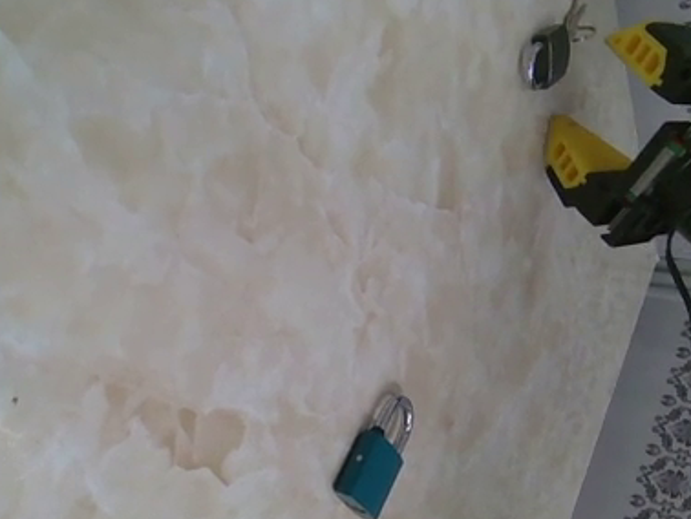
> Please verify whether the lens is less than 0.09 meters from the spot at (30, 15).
nope
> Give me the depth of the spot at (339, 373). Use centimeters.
~32.8 centimeters
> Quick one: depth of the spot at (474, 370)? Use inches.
~18.2 inches
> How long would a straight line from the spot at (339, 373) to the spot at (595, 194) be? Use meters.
~0.211 meters
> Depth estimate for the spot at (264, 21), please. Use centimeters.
~25.4 centimeters
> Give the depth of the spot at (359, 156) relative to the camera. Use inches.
~12.5 inches
